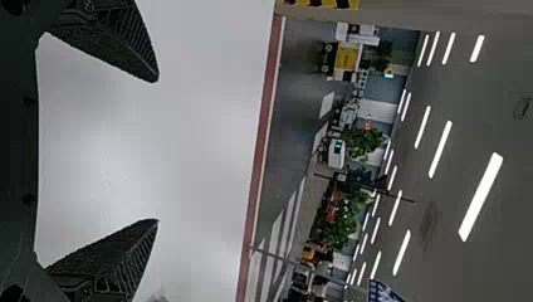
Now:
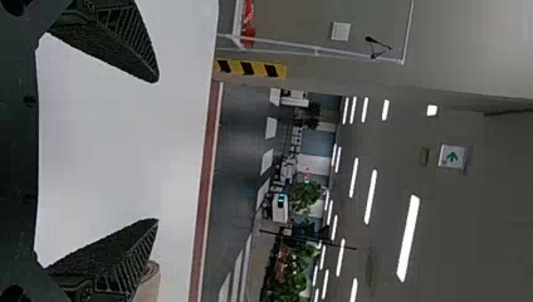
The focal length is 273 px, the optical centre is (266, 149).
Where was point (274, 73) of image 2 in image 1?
[345, 4]
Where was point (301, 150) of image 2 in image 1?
[364, 94]
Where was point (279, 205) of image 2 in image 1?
[336, 151]
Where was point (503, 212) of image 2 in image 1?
out of view
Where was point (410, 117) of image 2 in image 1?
[511, 58]
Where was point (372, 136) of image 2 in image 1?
[453, 81]
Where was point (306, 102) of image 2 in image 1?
[376, 40]
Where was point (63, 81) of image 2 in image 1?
out of view
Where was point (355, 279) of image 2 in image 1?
[408, 231]
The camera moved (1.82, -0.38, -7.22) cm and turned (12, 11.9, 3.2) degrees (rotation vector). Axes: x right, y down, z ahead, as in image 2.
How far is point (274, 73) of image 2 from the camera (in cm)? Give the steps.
In image 1: (345, 4)
Lens distortion: small
Without the rotation = (345, 4) rotated by (-12, -11.9, -3.2) degrees = (277, 72)
Parallax in x = 277 - 274 = 3 px, too small to triangulate
Depth ≈ 211.9 cm
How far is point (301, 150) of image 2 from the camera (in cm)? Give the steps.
In image 1: (364, 94)
Lens distortion: small
Without the rotation = (364, 94) rotated by (-12, -11.9, -3.2) degrees = (301, 150)
Parallax in x = 301 - 301 = 0 px, too small to triangulate
Depth ≈ 1449.4 cm
